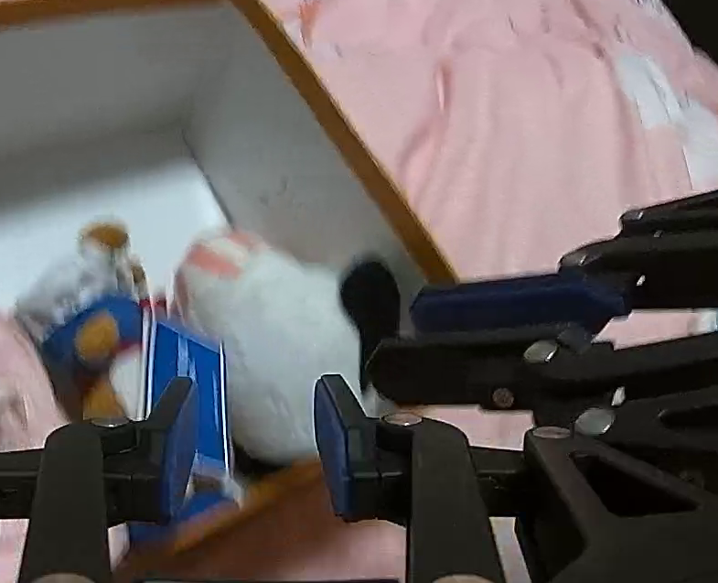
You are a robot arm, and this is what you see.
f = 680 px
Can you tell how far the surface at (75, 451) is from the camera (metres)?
roughly 0.091 m
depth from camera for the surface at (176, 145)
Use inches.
roughly 15.0 in
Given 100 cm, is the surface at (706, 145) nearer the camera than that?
yep
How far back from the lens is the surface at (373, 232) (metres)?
roughly 0.302 m
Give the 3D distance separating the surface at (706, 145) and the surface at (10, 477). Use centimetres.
roughly 56.2 cm
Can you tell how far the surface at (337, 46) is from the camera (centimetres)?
roughly 47.1 cm
